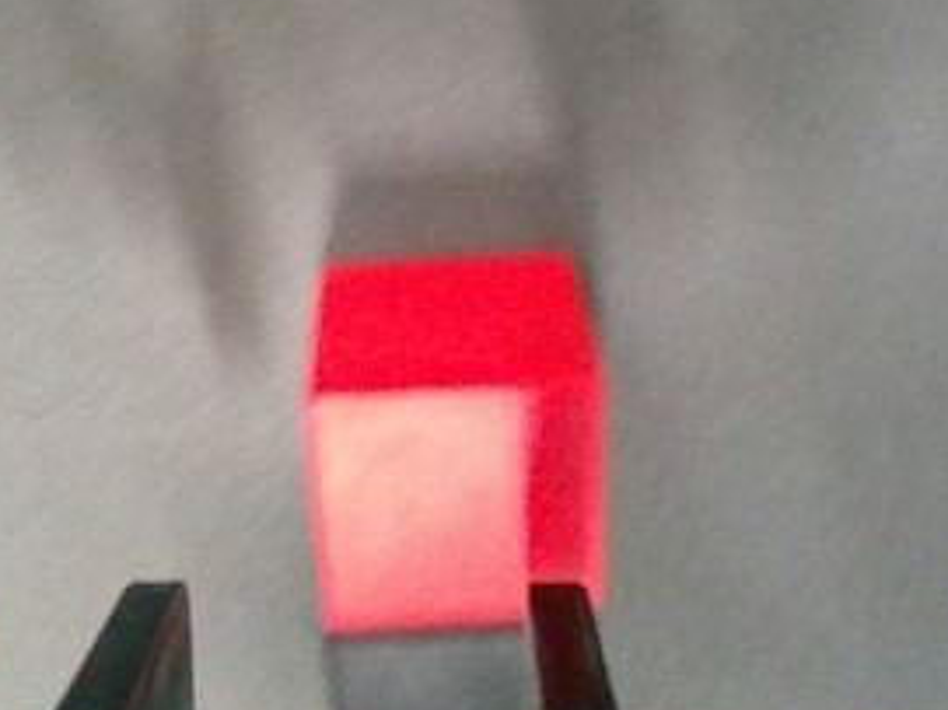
I'd like to know the width of the bright red plastic cube. Report lengths in inches.
1.3 inches.
What's the z-distance of the bright red plastic cube from the camera? Report lengths in inches.
6.1 inches.
